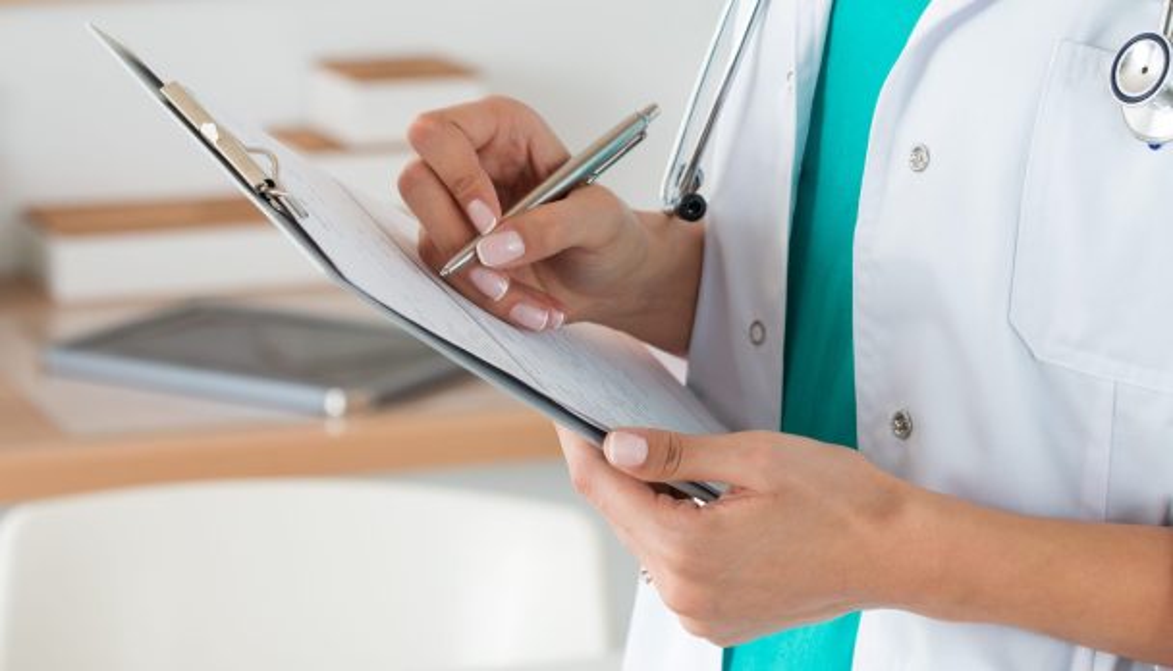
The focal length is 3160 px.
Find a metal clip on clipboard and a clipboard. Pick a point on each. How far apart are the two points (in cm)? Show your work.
Metal clip on clipboard: at (236, 153), depth ≈ 123.9 cm
Clipboard: at (292, 226), depth ≈ 120.7 cm
Gap across the image ≈ 3.9 cm
Depth gap = 123.9 - 120.7 = 3.2 cm
Distance = √(gap across the image² + depth gap²) = √(3.9² + 3.2²) = 5.0 cm
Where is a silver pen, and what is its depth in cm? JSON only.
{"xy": [572, 174], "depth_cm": 139.8}
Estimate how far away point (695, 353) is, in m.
1.532
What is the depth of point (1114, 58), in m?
1.276
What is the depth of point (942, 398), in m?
1.355
